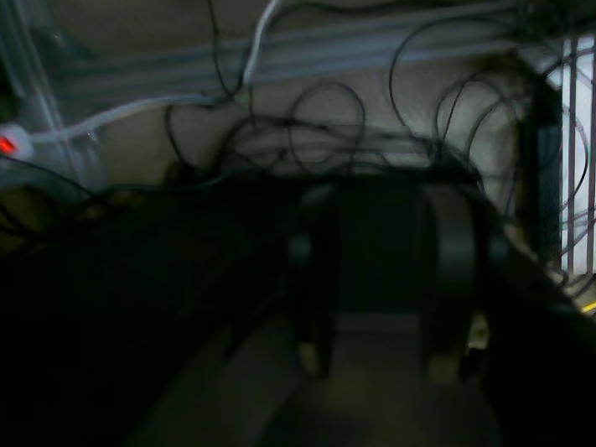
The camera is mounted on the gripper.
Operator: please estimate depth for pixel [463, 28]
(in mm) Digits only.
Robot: 610
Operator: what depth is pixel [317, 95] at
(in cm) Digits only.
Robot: 73
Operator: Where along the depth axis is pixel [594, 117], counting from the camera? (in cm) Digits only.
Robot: 59
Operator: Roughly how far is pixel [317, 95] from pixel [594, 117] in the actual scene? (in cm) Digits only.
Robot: 42
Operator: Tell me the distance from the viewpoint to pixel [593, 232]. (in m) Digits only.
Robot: 0.64
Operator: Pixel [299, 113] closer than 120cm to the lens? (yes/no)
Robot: yes
